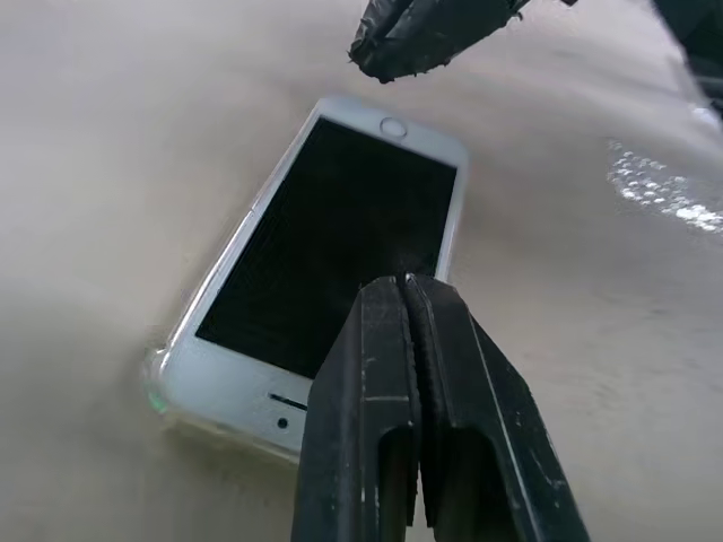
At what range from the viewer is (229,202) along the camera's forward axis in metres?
0.130

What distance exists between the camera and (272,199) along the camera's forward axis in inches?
5.29

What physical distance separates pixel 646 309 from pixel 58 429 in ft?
0.544

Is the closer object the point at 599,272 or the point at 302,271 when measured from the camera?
the point at 302,271

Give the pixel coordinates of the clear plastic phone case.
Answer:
(158, 378)

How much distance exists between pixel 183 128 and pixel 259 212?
43 millimetres

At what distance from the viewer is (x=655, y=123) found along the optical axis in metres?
0.245

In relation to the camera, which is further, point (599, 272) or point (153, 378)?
point (599, 272)

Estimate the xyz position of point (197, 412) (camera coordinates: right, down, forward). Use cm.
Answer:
(-3.5, 3.0, 9.3)

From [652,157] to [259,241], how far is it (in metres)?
0.203

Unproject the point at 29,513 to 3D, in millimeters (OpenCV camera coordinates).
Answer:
(-57, 42, 76)

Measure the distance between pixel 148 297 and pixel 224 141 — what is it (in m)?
0.063

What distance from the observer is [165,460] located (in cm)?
8.7

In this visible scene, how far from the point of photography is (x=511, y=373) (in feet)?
0.210

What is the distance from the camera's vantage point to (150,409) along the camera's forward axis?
9.2 centimetres

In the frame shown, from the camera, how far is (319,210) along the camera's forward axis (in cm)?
13.5

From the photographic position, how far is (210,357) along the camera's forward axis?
0.329 feet

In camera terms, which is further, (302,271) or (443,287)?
(302,271)
